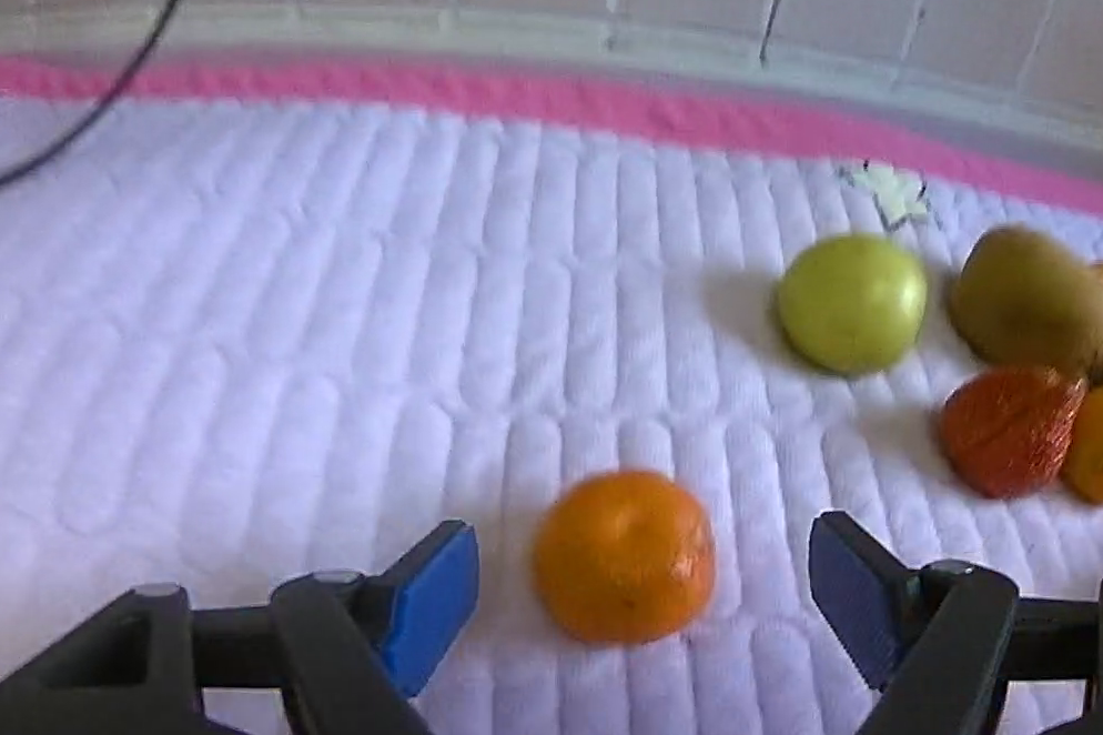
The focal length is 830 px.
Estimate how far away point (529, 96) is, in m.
0.336
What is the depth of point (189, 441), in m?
0.183
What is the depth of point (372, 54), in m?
0.336
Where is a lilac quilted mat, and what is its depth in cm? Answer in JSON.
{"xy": [196, 358], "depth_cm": 20.1}
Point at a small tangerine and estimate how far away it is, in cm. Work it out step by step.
Location: (623, 553)
Edge pixels: (530, 567), (715, 549)
Size in the image = sqrt((715 - 530)**2 + (567 - 549)**2) = 186 px
True size ~ 4.2 cm
Distance from the camera = focal length * true size / size in the image = 830 * 4.2 / 186 = 18.7 cm
